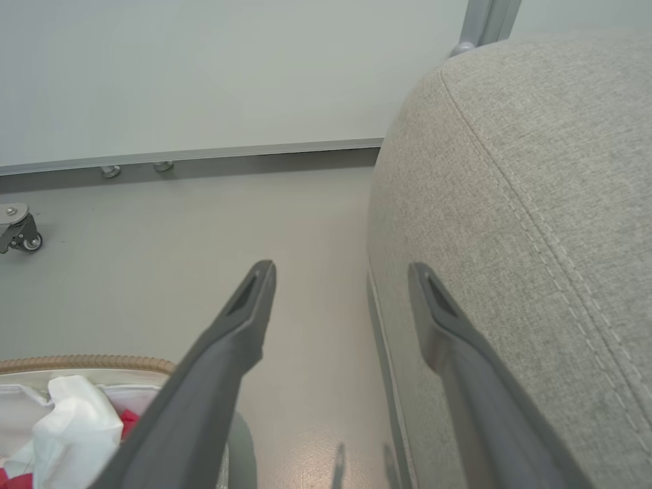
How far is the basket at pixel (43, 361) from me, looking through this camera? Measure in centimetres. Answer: 30.1 centimetres
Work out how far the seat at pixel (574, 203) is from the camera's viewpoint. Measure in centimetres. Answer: 14.7 centimetres
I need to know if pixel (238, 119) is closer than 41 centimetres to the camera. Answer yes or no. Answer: no
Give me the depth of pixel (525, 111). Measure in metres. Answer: 0.188 metres
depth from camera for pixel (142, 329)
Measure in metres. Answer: 0.477 metres
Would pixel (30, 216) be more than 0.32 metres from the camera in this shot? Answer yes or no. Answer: yes
